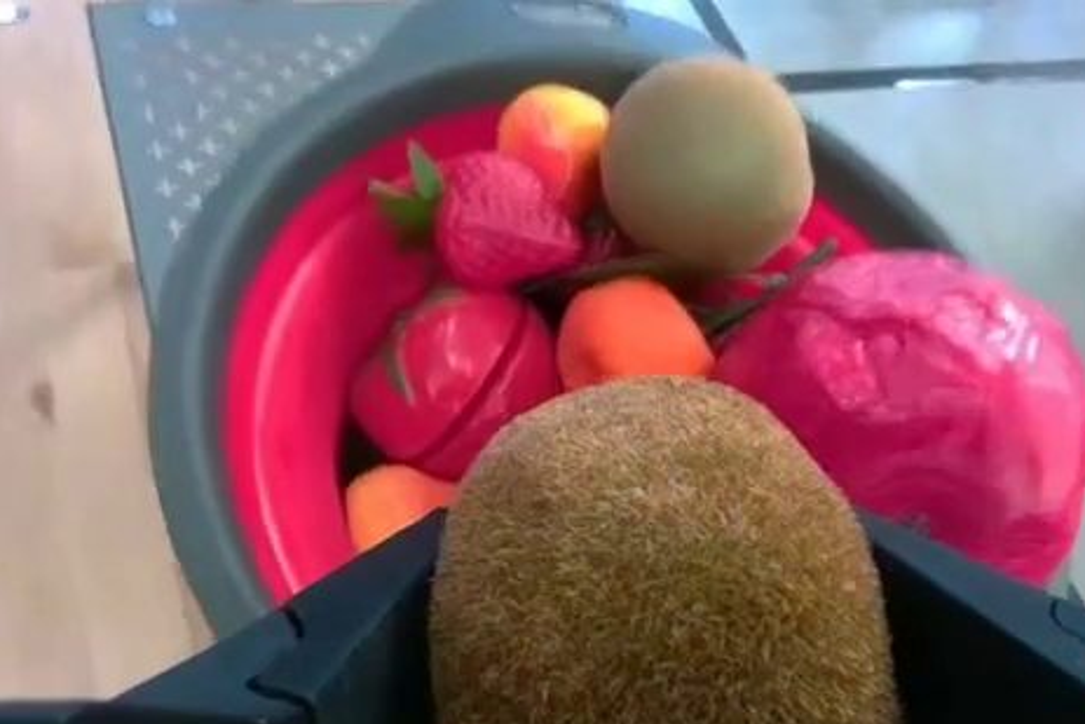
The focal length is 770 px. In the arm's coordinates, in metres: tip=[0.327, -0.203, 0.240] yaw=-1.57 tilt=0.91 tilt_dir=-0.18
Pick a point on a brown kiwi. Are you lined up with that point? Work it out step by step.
Brown kiwi: pixel (659, 622)
Where the gripper would land if lowered vertically: (662, 547)
Gap right in the image ≈ -0.011 m
Gap up in the image ≈ -0.020 m
Image right, in the arm's axes = (cos(yaw), sin(yaw)) = (cos(-1.57), sin(-1.57)) = (0.001, -1.000)
Image up, in the arm's axes = (-sin(yaw), cos(yaw)) = (1.000, 0.001)
Move = gap right × image right + gap up × image up = -0.011 × (0.001, -1.000) + (-0.020) × (1.000, 0.001) = (-0.020, 0.011) m
New position = tip + move = (0.327, -0.203) + (-0.020, 0.011) = (0.307, -0.192) m
Length of the move = √((-0.020)² + 0.011²) = 0.023 m
Lined up (within 0.02 m)? 0.023 ≥ 0.02, so no
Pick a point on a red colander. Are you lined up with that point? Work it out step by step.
Red colander: pixel (301, 329)
Where the gripper would land if lowered vertically: (662, 547)
Gap right in the image ≈ -0.067 m
Gap up in the image ≈ 0.066 m
Image right, in the arm's axes = (cos(yaw), sin(yaw)) = (cos(-1.57), sin(-1.57)) = (0.001, -1.000)
Image up, in the arm's axes = (-sin(yaw), cos(yaw)) = (1.000, 0.001)
Move = gap right × image right + gap up × image up = -0.067 × (0.001, -1.000) + 0.066 × (1.000, 0.001) = (0.066, 0.067) m
New position = tip + move = (0.327, -0.203) + (0.066, 0.067) = (0.393, -0.136) m
Length of the move = √(0.066² + 0.067²) = 0.094 m
Lined up (within 0.02 m)? 0.094 ≥ 0.02, so no
